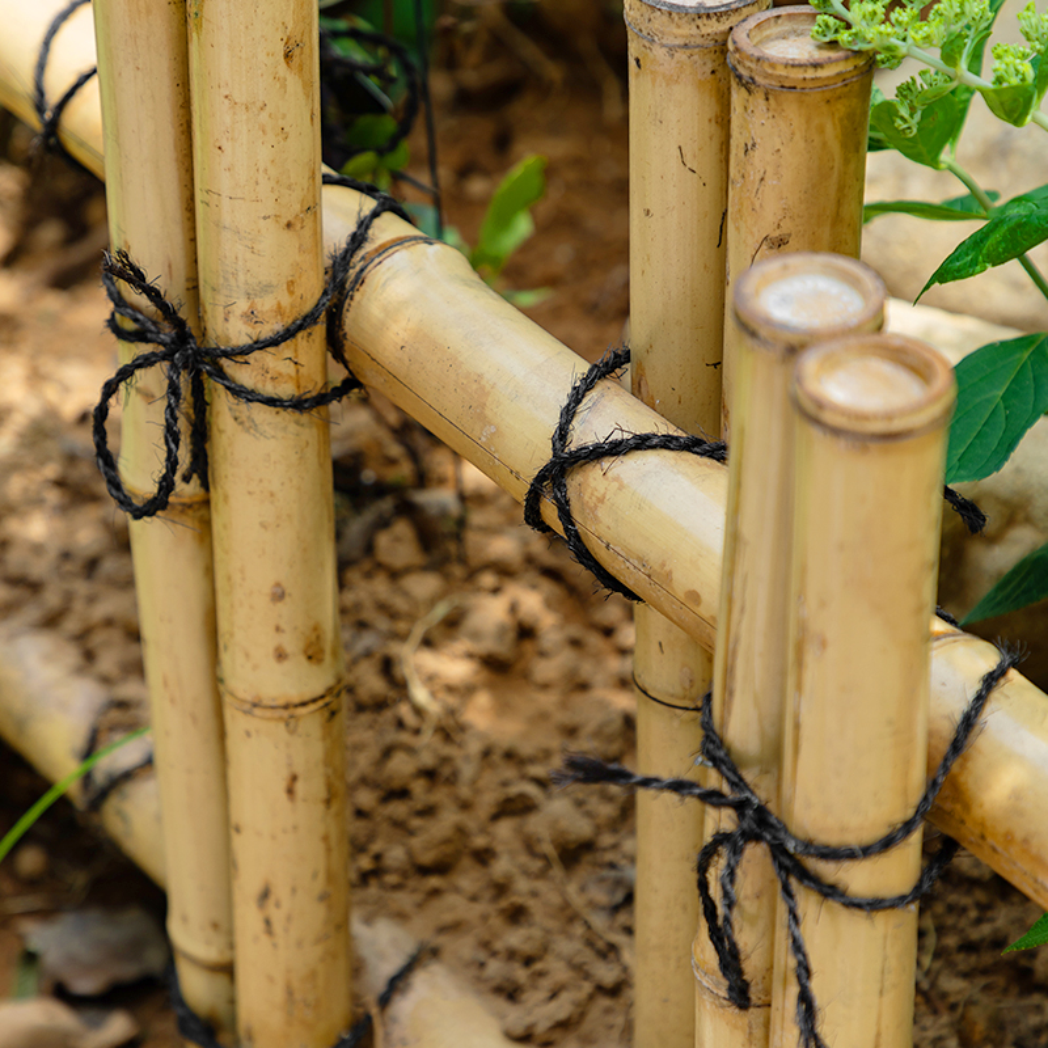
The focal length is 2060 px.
A string stretched from the black twine bow seen at (212,360) to the green leaf seen at (930,210) would measure 7.2 inches.
The real-world length of the bamboo pole tip seen at (875,385) comes to approximately 1.1 inches.
Based on the photo, the length of the black twine bow seen at (212,360) is estimated at 3.8 inches.
